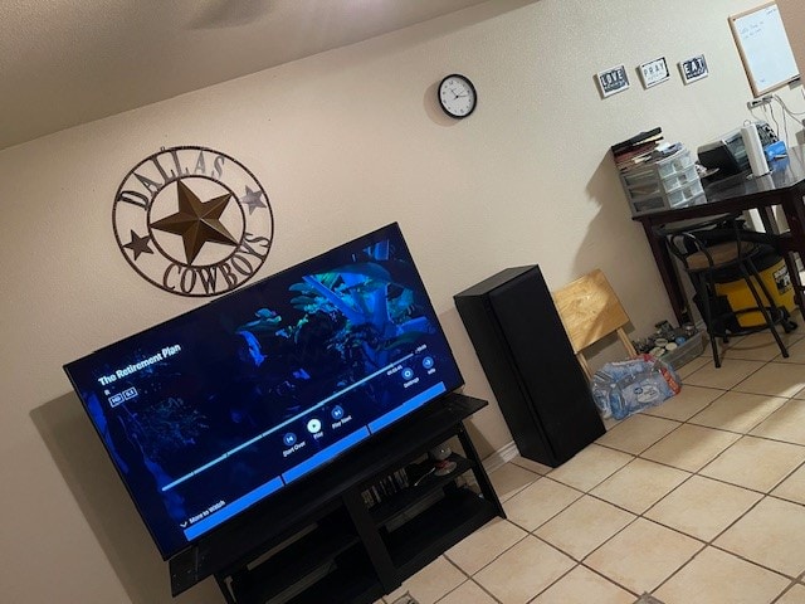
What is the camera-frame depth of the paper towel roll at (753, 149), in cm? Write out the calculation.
Opposite edges: (746, 122), (762, 176)
Real size parallel to the image plane ~ 32.2 cm
Size in pixels = sqrt((762 - 746)**2 + (176 - 122)**2) = 56 px
Focal length ~ 570 px
Distance = focal length * real size / size in pixels = 570 * 32.2 / 56 = 327.8 cm
